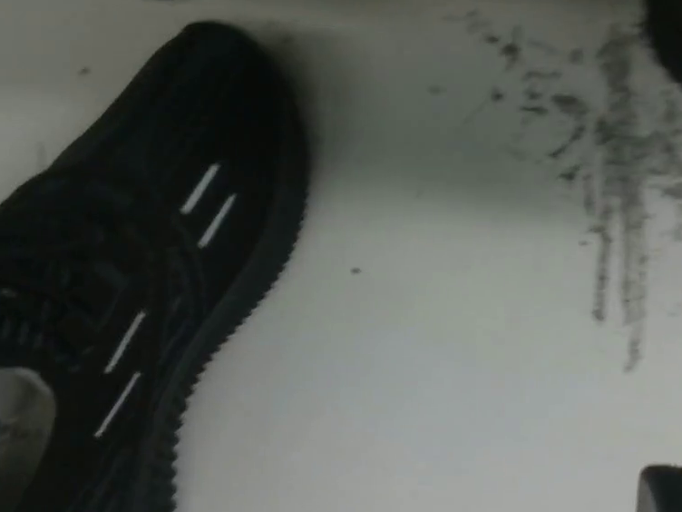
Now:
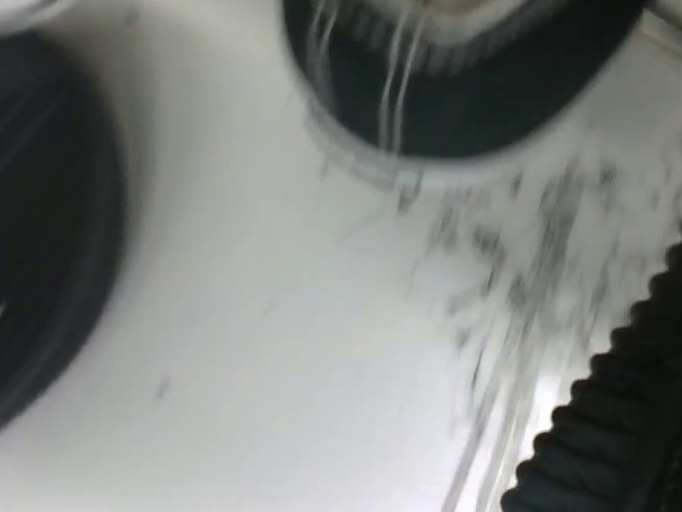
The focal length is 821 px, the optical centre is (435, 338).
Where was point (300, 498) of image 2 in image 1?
[471, 321]
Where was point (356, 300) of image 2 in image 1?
[480, 169]
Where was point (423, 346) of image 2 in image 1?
[539, 187]
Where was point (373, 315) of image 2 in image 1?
[495, 176]
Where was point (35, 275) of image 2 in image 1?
[252, 174]
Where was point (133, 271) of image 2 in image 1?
[317, 196]
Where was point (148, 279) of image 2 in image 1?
[328, 198]
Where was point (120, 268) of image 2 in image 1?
[308, 197]
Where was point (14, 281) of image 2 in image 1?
[240, 176]
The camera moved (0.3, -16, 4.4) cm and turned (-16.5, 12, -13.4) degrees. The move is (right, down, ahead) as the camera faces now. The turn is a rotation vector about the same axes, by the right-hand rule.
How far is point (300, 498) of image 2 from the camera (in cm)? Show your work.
Same point in image 1: (471, 321)
Lens distortion: small
Corrected for the turn = (471, 321) rotated by (16.5, -12, 13.4) degrees = (328, 64)
Disparity in y = 64 − 498 = -434 px
Pixels from centre = 64 − 338 = -274 px
Depth = (focal length × move down − pixels from centre × move ahead) ÷ disparity = (821 × (-16) − (-274) × 4.4) ÷ (-434) = (-13136 − (-1205.6)) ÷ (-434) = -11930.4 ÷ (-434) = 27.5 cm
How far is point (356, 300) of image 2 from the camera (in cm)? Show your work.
Same point in image 1: (480, 169)
Lens distortion: small
Corrected for the turn = (480, 169) rotated by (16.5, -12, 13.4) degrees = (376, -105)
Disparity in y = -105 − 300 = -405 px
Pixels from centre = -105 − 338 = -443 px
Depth = (focal length × move down − pixels from centre × move ahead) ÷ disparity = (821 × (-16) − (-443) × 4.4) ÷ (-405) = (-13136 − (-1949.2)) ÷ (-405) = -11186.8 ÷ (-405) = 27.6 cm
